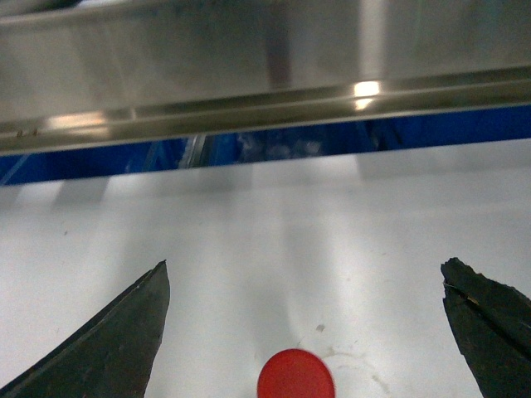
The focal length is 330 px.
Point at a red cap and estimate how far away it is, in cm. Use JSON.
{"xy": [296, 376], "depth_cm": 16.6}
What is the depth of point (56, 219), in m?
0.34
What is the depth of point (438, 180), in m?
0.32
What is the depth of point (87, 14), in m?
0.20
